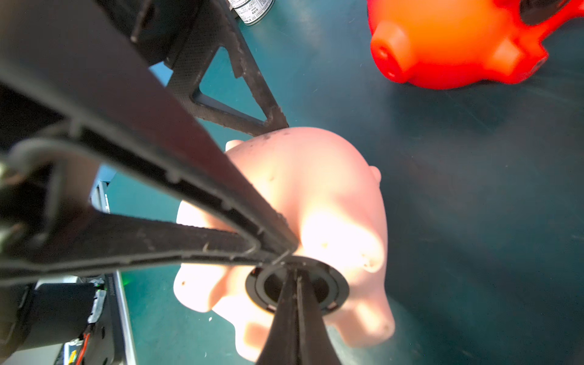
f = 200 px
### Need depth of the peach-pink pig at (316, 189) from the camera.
86 millimetres or so.

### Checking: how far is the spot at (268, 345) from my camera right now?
It's about 64 millimetres away.

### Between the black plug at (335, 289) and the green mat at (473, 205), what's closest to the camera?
The black plug is nearer.

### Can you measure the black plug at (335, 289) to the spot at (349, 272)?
Somewhere around 11 millimetres.

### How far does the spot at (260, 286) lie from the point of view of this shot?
Close to 93 millimetres.

